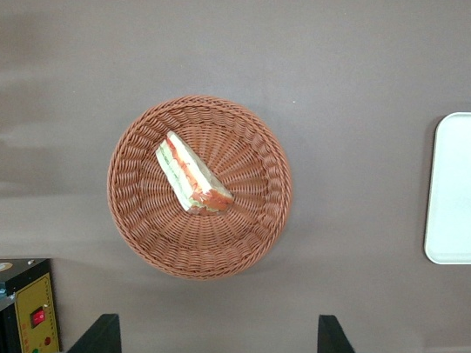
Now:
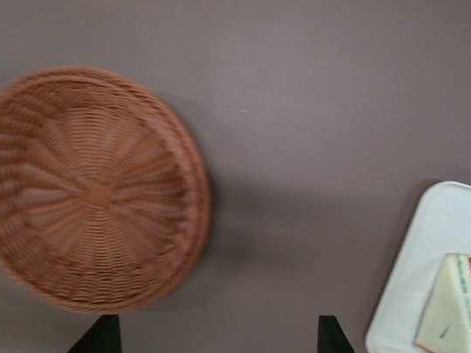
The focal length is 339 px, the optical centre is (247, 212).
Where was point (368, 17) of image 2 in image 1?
[364, 16]
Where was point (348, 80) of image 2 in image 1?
[361, 62]
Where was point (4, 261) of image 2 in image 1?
[146, 254]
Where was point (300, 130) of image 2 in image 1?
[336, 106]
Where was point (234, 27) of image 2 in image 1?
[273, 46]
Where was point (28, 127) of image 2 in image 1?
[142, 152]
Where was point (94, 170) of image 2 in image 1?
hidden
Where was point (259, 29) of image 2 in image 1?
[290, 42]
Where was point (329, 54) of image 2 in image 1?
[343, 47]
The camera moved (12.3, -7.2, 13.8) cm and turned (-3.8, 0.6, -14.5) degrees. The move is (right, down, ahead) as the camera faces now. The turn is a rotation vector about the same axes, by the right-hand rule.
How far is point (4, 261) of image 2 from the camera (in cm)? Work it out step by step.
Same point in image 1: (146, 254)
Lens distortion: small
With the camera's turn undone = (146, 254) rotated by (3.8, -0.6, 14.5) degrees = (138, 205)
Parallax in x = 138 - 4 = 134 px
Pixels from centre = 138 - 247 = -109 px
Depth = (focal length · move right - pixels from centre · move ahead) / parallax = (339 · 12.3 - (-109) · 13.8) / 134 = (4169.7 - (-1504.2)) / 134 = 5673.9 / 134 = 42.3 cm
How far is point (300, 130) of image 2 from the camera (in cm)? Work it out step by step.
Same point in image 1: (336, 106)
Lens distortion: small
With the camera's turn undone = (336, 106) rotated by (3.8, -0.6, 14.5) degrees = (361, 107)
Parallax in x = 361 - 300 = 61 px
Pixels from centre = 361 - 247 = 114 px
Depth = (focal length · move right - pixels from centre · move ahead) / parallax = (339 · 12.3 - 114 · 13.8) / 61 = (4169.7 - 1573.2) / 61 = 2596.5 / 61 = 42.6 cm
